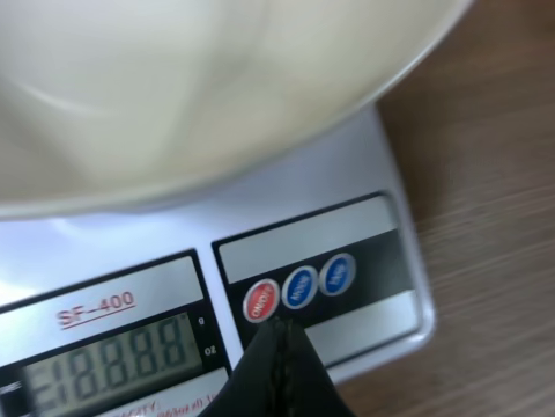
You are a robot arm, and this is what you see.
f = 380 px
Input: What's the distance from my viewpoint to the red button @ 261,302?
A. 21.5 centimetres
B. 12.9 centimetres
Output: B.
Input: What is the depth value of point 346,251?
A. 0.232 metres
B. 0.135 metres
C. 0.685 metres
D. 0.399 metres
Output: B.
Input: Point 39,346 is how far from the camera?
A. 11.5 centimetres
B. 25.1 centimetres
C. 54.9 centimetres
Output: A.
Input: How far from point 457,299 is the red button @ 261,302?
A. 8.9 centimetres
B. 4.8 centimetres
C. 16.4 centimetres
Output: A.
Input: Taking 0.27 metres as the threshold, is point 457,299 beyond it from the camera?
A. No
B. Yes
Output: A.
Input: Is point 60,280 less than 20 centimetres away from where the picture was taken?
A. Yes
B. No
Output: A.
